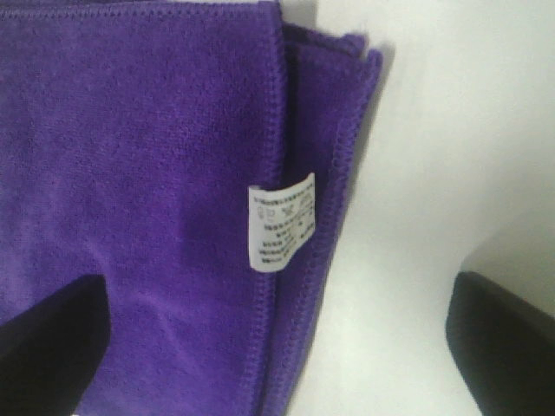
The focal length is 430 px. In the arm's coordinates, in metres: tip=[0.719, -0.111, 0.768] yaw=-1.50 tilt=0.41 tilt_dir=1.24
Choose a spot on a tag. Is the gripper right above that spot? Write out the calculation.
Tag: at (282, 224)
Going straight down, the gripper lands at: (307, 269)
Error right in the picture ≈ -0.004 m
Error up in the picture ≈ 0.020 m
Picture right, in the arm's axes = (cos(yaw), sin(yaw)) = (cos(-1.50), sin(-1.50)) = (0.071, -0.997)
Picture up, in the arm's axes = (-sin(yaw), cos(yaw)) = (0.997, 0.071)
Move = error right × picture right + error up × picture up = -0.004 × (0.071, -0.997) + 0.020 × (0.997, 0.071) = (0.020, 0.005) m
Target = tip + move = (0.719, -0.111) + (0.020, 0.005) = (0.739, -0.106) m
Distance to move = √(0.020² + 0.005²) = 0.021 m
Lined up (within 0.02 m)? 0.021 ≥ 0.02, so no
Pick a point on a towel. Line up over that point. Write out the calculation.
Towel: at (138, 198)
Going straight down, the gripper lands at: (307, 269)
Error right in the picture ≈ -0.066 m
Error up in the picture ≈ 0.019 m
Picture right, in the arm's axes = (cos(yaw), sin(yaw)) = (cos(-1.50), sin(-1.50)) = (0.071, -0.997)
Picture up, in the arm's axes = (-sin(yaw), cos(yaw)) = (0.997, 0.071)
Move = error right × picture right + error up × picture up = -0.066 × (0.071, -0.997) + 0.019 × (0.997, 0.071) = (0.014, 0.067) m
Target = tip + move = (0.719, -0.111) + (0.014, 0.067) = (0.733, -0.044) m
Distance to move = √(0.014² + 0.067²) = 0.068 m
Lined up before the move (within 0.02 m)? 0.068 ≥ 0.02, so no
